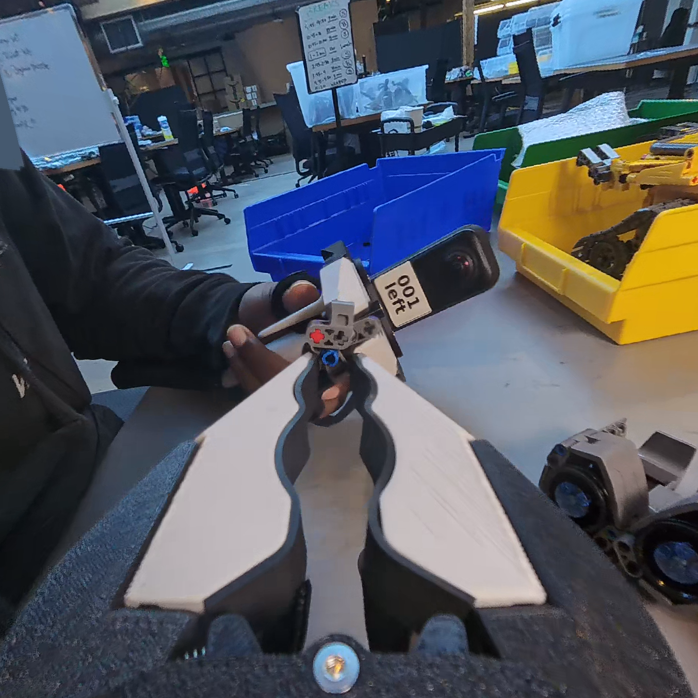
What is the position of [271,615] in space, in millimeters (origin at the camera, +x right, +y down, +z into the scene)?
(-14, 47, 68)

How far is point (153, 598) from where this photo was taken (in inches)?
2.30

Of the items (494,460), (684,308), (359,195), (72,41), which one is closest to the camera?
(494,460)

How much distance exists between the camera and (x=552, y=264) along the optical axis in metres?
0.38

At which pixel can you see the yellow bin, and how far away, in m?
(682, 278), 0.301 m

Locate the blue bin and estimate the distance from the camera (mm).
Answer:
[328,220], 643 mm

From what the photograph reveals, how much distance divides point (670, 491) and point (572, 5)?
4.37 m

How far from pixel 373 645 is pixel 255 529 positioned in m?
0.14

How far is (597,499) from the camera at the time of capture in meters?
0.18

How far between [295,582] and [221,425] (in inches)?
1.64

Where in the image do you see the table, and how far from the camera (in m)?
[542, 386], 0.303 m

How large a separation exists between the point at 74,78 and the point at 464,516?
10.529 feet

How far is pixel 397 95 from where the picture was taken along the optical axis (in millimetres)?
2744

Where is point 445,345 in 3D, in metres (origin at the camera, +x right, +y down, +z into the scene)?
(0.085, 0.001, 0.374)

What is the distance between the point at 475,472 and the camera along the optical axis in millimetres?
84

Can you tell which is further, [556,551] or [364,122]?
[364,122]

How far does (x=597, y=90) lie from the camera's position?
3.26 m

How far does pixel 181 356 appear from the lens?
0.36m

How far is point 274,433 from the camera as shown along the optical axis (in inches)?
3.72
